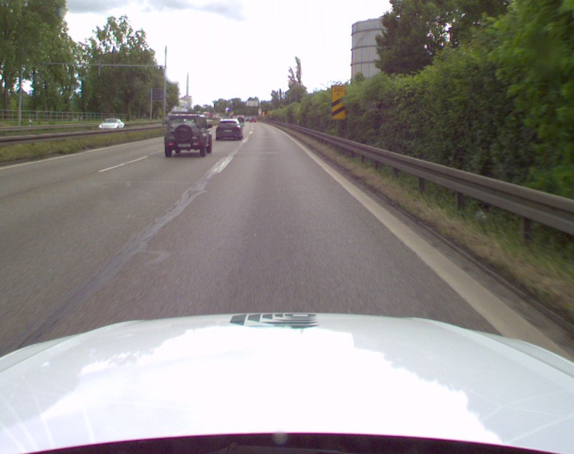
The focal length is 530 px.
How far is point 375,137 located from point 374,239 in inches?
446

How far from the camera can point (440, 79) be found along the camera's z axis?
10.1 m

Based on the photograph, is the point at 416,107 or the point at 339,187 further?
the point at 416,107

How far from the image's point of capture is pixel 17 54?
147 feet

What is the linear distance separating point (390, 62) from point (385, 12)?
11.6 ft

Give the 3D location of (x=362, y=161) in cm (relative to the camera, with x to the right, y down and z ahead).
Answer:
(221, -196, 1557)

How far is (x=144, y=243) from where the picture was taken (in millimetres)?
6645

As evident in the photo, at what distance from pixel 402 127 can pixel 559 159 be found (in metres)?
8.44

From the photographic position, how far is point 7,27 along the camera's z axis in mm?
43116

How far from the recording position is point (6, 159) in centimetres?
1740

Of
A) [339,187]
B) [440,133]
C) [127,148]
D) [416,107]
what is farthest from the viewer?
[127,148]

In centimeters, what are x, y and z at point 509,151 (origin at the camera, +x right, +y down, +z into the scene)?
(321, -112, 770)

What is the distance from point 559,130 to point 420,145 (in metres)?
6.40

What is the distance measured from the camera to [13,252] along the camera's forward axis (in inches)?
240

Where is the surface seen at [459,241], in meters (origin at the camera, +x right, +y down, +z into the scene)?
(1.96, 0.12, 6.25)

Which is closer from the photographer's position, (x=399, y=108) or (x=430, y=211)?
(x=430, y=211)

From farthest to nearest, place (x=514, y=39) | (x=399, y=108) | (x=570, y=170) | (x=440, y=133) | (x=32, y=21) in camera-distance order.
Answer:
(x=32, y=21) → (x=399, y=108) → (x=440, y=133) → (x=514, y=39) → (x=570, y=170)

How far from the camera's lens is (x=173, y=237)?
700 centimetres

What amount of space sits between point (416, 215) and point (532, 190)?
1745 mm

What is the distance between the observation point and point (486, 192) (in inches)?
263

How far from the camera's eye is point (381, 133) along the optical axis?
15.9 metres

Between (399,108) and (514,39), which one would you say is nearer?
(514,39)

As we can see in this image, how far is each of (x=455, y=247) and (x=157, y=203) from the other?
5430 mm
